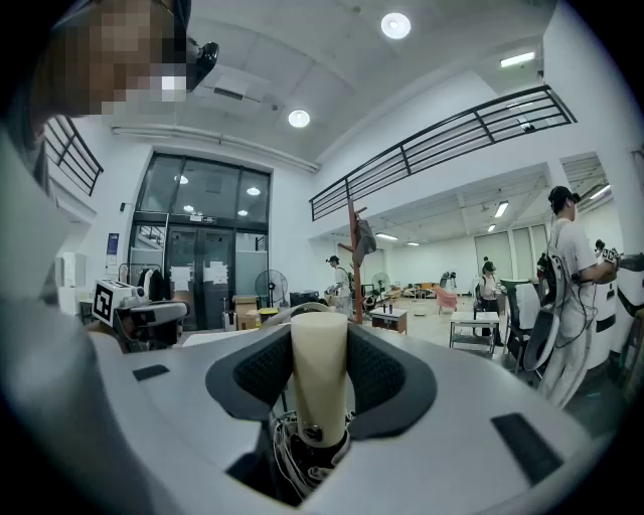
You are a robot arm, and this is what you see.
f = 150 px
* **camera range to the spot at 300,216:** 4.46 meters
* **d_depth(the spot at 262,265, the spot at 428,206):** 1.33 meters
* **the spot at 267,212 z-depth:** 4.16 meters
* **viewer distance to the spot at 193,192:** 2.96 meters
